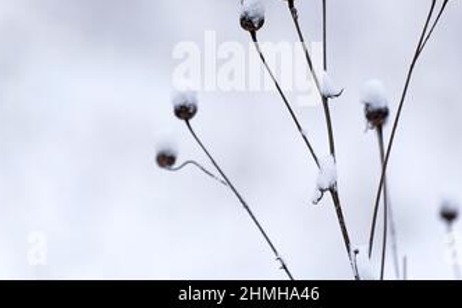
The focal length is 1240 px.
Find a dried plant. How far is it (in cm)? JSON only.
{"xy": [372, 99], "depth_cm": 40.5}
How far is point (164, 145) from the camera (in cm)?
44.2
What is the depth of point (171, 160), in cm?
44.1
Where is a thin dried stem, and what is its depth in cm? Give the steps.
Pixel: (330, 141)
Edge pixels: (291, 2), (355, 278)
Apparent size = sqrt((355 - 291)^2 + (278 - 2)^2) = 283 px
Actual size: about 9.0 cm
Depth = focal length * actual size / apparent size = 1240 * 9.0 / 283 = 39.4 cm
